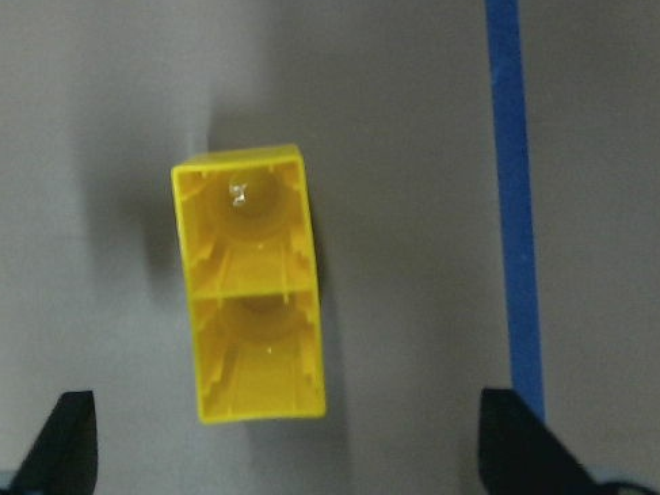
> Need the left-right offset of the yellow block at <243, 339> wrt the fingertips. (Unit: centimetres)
Left by 1.2 centimetres
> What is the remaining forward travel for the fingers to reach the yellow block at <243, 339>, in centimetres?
~2.0 centimetres
